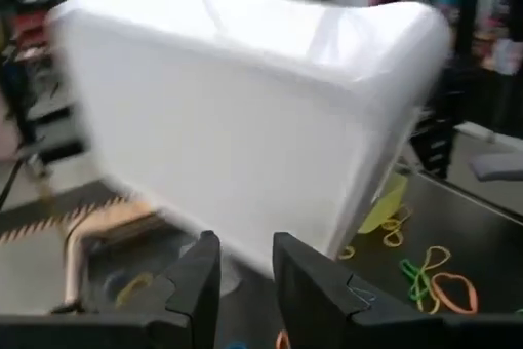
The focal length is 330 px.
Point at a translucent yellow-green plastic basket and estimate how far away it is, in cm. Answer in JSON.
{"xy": [389, 203], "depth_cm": 58.7}
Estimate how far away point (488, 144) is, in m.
2.317
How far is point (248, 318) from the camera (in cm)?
49.3
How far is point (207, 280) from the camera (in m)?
0.072
